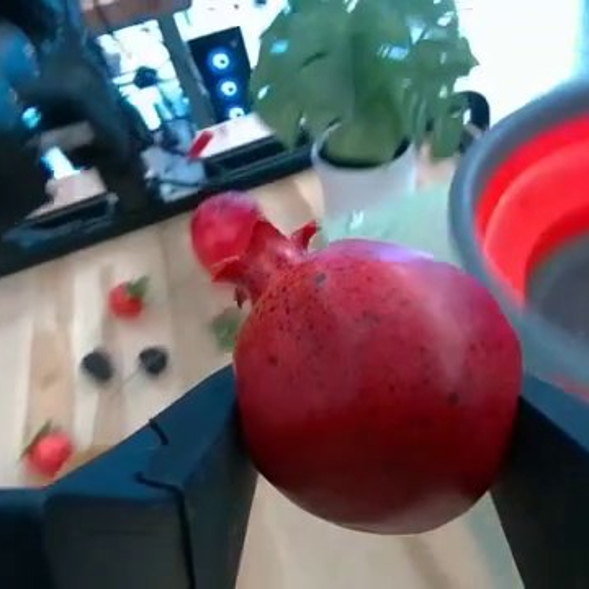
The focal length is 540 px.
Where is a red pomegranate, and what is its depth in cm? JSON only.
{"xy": [378, 354], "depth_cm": 7.5}
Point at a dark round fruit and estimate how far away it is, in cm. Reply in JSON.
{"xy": [152, 354], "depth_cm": 45.3}
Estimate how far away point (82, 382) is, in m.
0.464
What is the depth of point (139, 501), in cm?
5.3
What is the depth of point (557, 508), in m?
0.073
